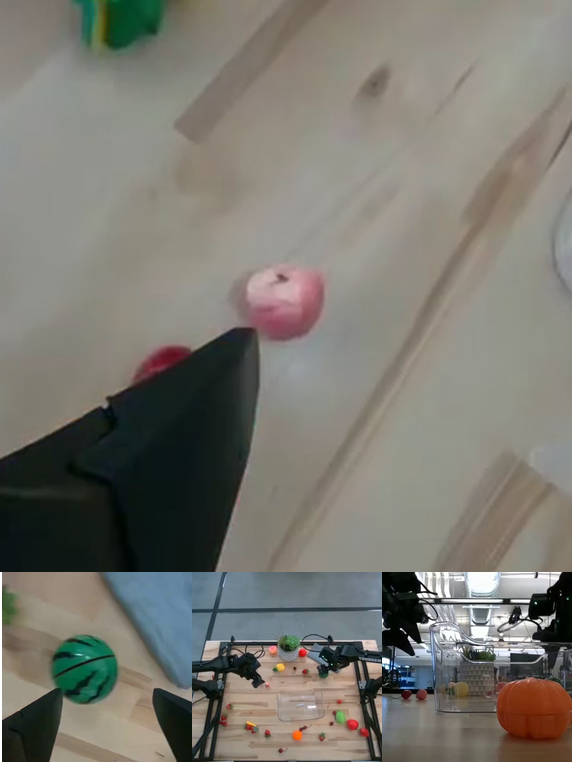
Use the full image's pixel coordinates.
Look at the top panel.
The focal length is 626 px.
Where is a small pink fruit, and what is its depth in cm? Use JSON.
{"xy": [288, 297], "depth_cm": 20.9}
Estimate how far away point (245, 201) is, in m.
0.228
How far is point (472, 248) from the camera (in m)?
0.260
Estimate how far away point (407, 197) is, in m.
0.252
